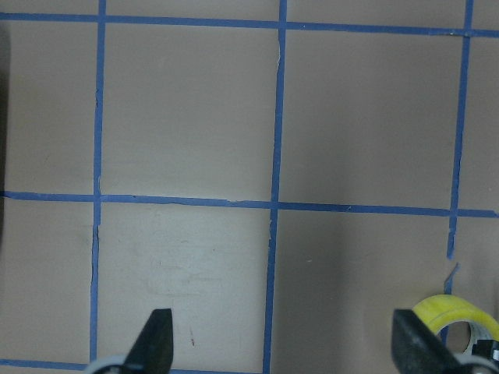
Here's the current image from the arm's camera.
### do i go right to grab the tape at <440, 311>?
yep

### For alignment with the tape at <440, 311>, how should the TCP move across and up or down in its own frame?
Shift 22.2 cm to the right and 12.9 cm down.

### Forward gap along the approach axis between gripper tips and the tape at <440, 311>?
Around 28.1 cm to go.

